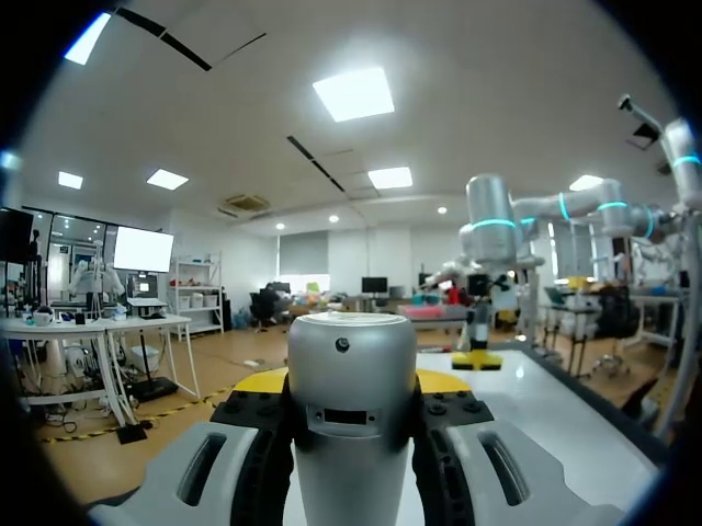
Q1. Is the probe at pixel x=351, y=373 more than 20 centimetres from where the picture was taken? Answer yes or no.
A1. no

Q2. Is pixel x=539, y=332 more than 400 centimetres from where the picture was taken? Answer yes or no.
A2. no

Q3. Is pixel x=464, y=143 more than 420 centimetres from where the picture was taken? Answer yes or no.
A3. no

Q4. Is pixel x=299, y=395 more than 5 centimetres from where the picture was taken? Answer yes or no.
A4. yes

Q5. Is pixel x=483, y=282 more than 70 centimetres from where the picture was taken? Answer yes or no.
A5. no

